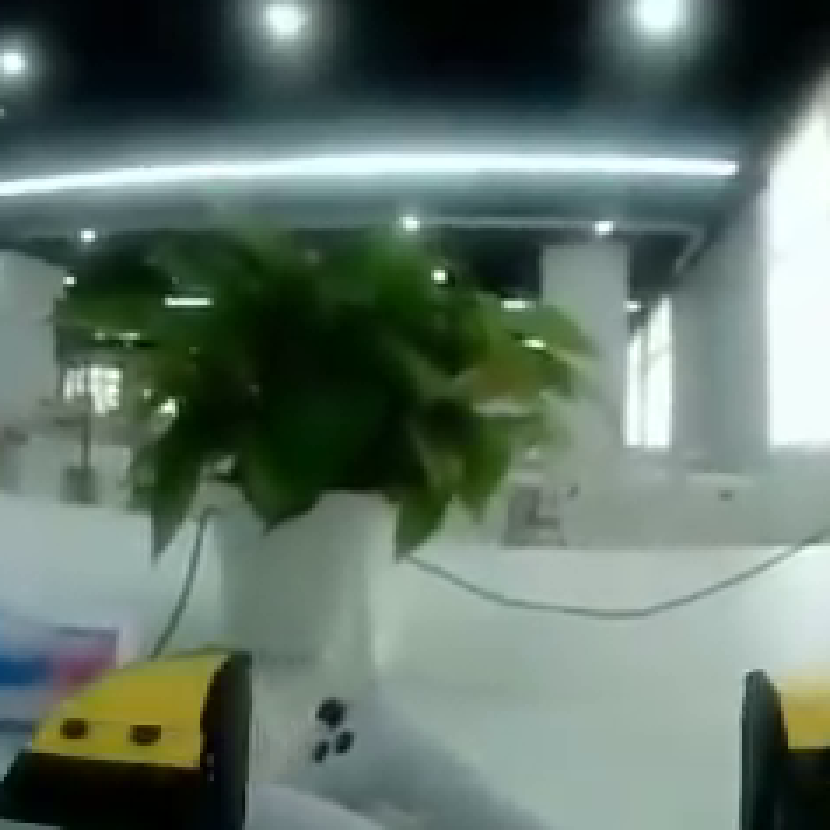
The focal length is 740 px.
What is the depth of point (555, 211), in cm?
497.8
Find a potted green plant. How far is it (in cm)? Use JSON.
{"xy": [330, 390], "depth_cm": 41.7}
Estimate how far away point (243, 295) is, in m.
0.41
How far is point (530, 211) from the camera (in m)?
4.97
